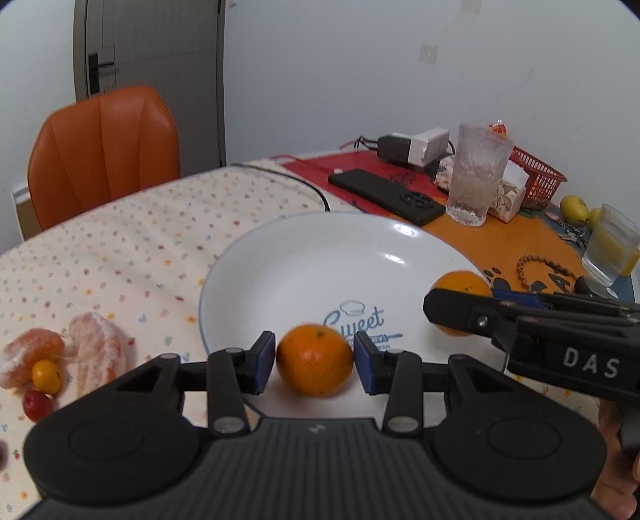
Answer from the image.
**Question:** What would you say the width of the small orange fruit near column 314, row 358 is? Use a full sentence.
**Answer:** The span of the small orange fruit near column 314, row 358 from edge to edge is 1.5in.

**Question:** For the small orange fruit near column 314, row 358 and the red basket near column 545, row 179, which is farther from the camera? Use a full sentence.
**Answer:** Looking at the small orange fruit near column 314, row 358 and the red basket near column 545, row 179, the one further back is the red basket.

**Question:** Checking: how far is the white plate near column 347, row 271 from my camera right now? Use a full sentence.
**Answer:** In camera coordinates, the white plate near column 347, row 271 has a depth of 9.9in.

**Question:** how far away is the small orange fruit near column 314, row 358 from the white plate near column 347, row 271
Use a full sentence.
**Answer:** A straight line from the white plate near column 347, row 271 to the small orange fruit near column 314, row 358 would be 4.7in long.

